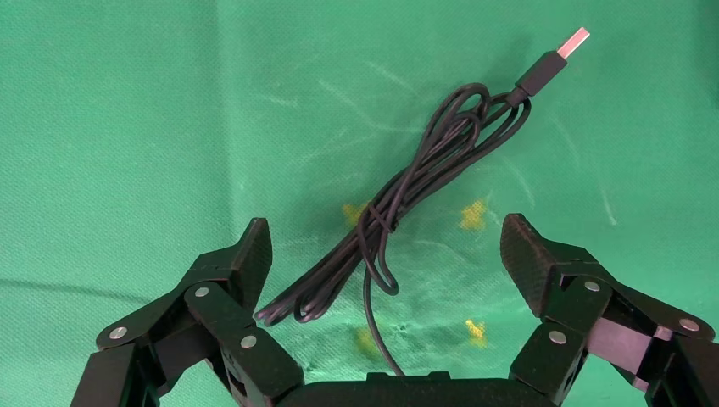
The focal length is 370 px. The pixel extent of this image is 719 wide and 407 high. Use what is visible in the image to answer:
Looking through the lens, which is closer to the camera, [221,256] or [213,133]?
[221,256]

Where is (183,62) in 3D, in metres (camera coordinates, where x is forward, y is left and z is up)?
(0.160, 0.078, 0.063)

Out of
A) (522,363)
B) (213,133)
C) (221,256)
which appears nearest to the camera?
(522,363)

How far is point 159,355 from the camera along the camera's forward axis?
9.2 cm

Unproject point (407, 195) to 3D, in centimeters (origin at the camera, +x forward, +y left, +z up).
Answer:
(16.4, -2.0, 0.5)

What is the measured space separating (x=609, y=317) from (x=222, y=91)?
0.164 m

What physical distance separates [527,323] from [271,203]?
0.462 ft

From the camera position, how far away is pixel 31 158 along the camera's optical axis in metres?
0.159

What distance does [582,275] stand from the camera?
0.106 metres

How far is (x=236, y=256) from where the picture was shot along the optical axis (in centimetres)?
11.9

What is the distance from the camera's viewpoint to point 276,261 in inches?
6.81

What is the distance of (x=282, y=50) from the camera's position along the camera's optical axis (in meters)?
0.163

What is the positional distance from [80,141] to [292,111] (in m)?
0.092

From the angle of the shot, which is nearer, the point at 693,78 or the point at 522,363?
the point at 522,363

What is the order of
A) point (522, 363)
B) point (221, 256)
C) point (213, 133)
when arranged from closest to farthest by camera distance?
point (522, 363), point (221, 256), point (213, 133)

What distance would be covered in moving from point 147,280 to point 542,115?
201mm

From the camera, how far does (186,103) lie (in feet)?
0.531

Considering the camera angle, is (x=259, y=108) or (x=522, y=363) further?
(x=259, y=108)

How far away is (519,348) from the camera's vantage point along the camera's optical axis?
0.188 metres

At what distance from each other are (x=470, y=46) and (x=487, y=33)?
0.033 ft

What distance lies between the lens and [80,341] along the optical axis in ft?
0.553

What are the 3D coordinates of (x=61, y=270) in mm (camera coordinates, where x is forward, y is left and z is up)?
(165, 135, -28)

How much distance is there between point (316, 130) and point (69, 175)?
0.110m
